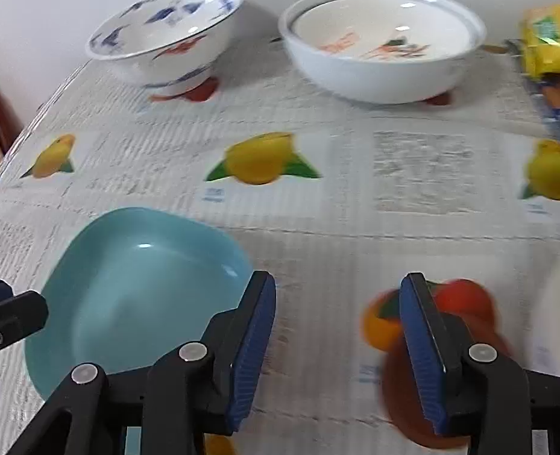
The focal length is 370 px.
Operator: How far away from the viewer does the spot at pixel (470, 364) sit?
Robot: I'd estimate 6.3 centimetres.
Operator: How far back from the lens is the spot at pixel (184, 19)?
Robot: It's roughly 40.6 centimetres from the lens.
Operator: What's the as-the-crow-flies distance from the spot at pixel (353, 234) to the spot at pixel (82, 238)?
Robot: Close to 18.5 centimetres.
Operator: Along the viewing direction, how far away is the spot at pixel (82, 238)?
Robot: I'd estimate 22.9 centimetres.
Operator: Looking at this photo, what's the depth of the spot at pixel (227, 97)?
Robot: Close to 36.0 centimetres.
